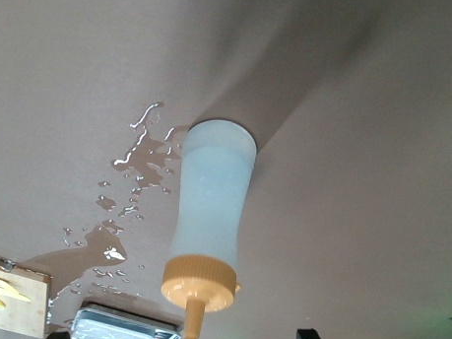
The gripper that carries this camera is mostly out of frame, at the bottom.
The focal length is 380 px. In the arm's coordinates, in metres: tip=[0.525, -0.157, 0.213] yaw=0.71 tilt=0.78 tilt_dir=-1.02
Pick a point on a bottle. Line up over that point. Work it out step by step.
Bottle: pixel (210, 214)
Going straight down, the gripper lands at: (234, 61)
Offset right in the image ≈ -0.006 m
Offset up in the image ≈ -0.070 m
Image right, in the arm's axes = (cos(yaw), sin(yaw)) = (cos(0.71), sin(0.71)) = (0.758, 0.652)
Image up, in the arm's axes = (-sin(yaw), cos(yaw)) = (-0.652, 0.758)
Move = offset right · image right + offset up · image up = -0.006 · (0.758, 0.652) + (-0.070) · (-0.652, 0.758) = (0.041, -0.057) m
New position = tip + move = (0.525, -0.157) + (0.041, -0.057) = (0.566, -0.214) m
Length of the move = √(0.041² + (-0.057)²) = 0.070 m
Lined up to begin with (within 0.02 m)? 0.070 ≥ 0.02, so no
